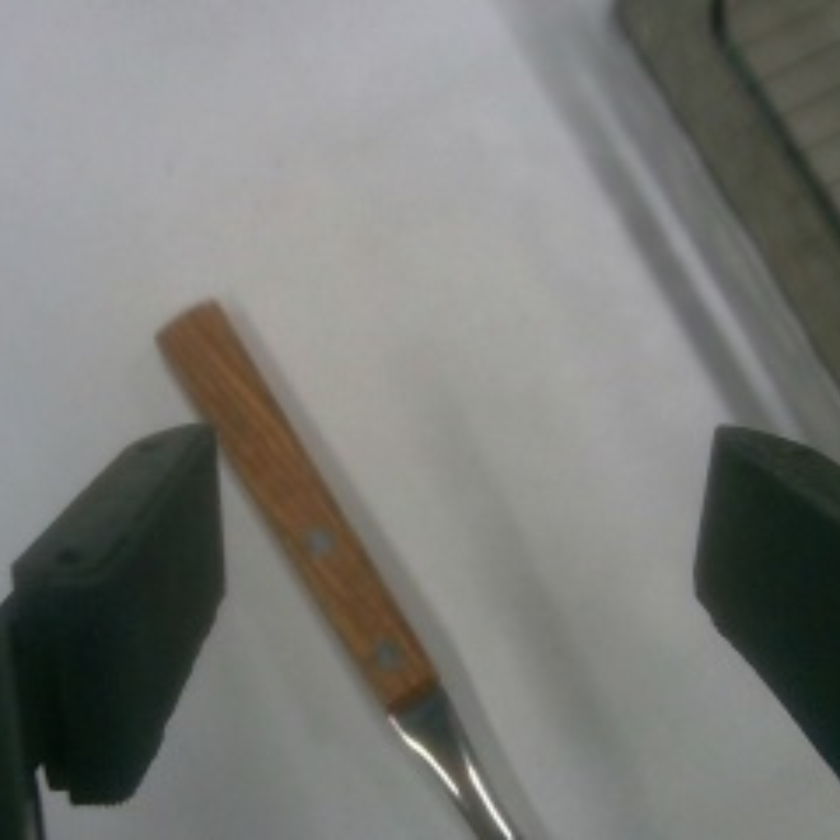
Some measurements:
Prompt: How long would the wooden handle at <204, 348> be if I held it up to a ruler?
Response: Approximately 96 mm

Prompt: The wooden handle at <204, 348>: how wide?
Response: Approximately 14 mm

